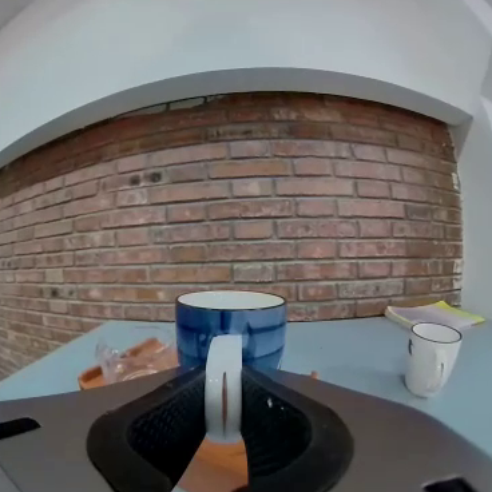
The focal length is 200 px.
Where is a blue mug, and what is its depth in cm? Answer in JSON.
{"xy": [230, 324], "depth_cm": 11.1}
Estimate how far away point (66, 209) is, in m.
0.597
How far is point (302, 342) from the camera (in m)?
0.428
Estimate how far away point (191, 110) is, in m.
0.520
